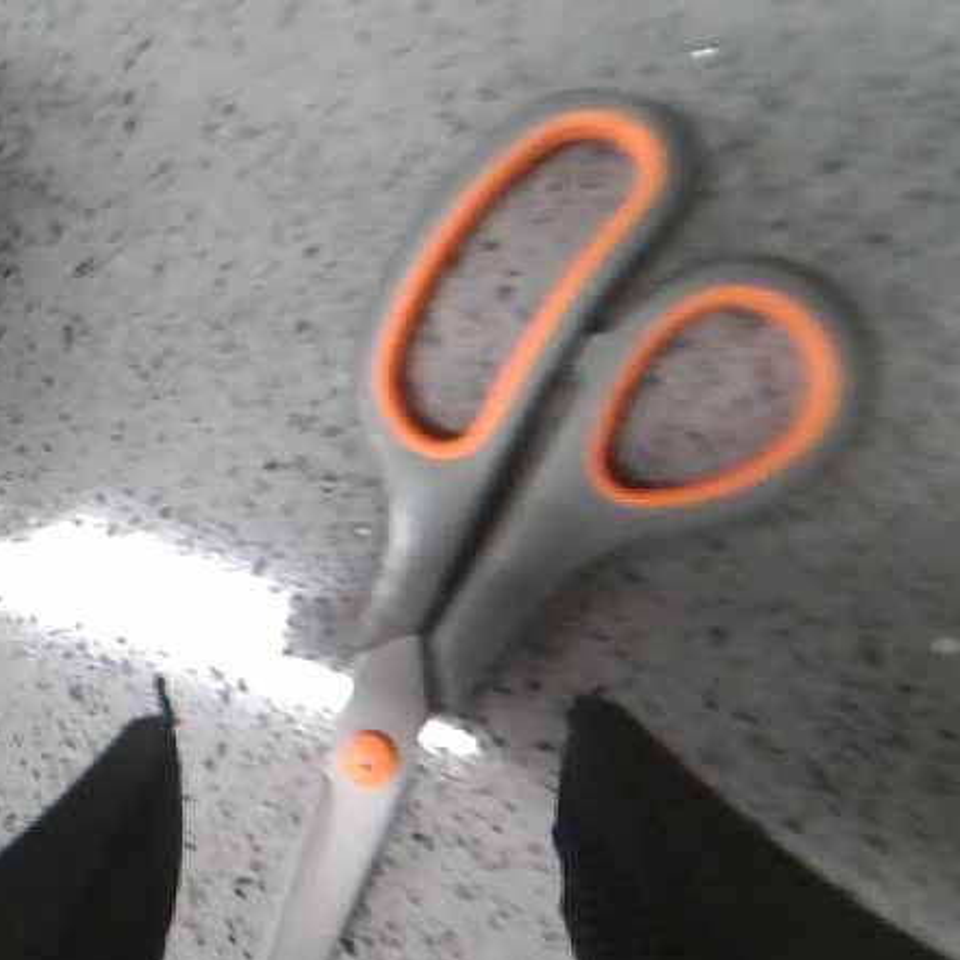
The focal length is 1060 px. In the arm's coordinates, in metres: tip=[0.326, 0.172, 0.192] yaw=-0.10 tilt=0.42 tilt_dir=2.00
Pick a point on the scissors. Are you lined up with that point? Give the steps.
Scissors: pixel (489, 531)
Where the gripper would land: (468, 679)
Gap right in the picture ≈ 0.004 m
Gap up in the picture ≈ 0.026 m
Picture right, in the arm's axes = (cos(yaw), sin(yaw)) = (cos(-0.10), sin(-0.10)) = (0.995, -0.100)
Picture up, in the arm's axes = (-sin(yaw), cos(yaw)) = (0.100, 0.995)
Move = gap right × picture right + gap up × picture up = 0.004 × (0.995, -0.100) + 0.026 × (0.100, 0.995) = (0.007, 0.025) m
Goal = tip + move = (0.326, 0.172) + (0.007, 0.025) = (0.333, 0.197) m
Length of the move = √(0.007² + 0.025²) = 0.026 m
Lined up (within 0.02 m)? 0.026 ≥ 0.02, so no
